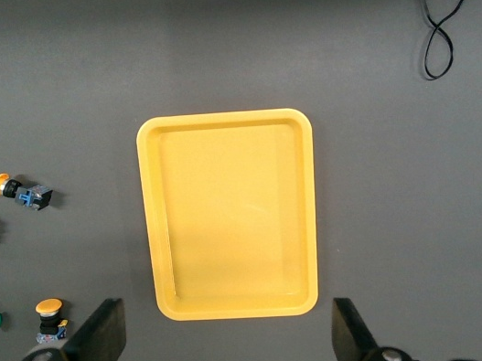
Ignore everything else; how wide is the yellow tray?
Answer:
0.264m
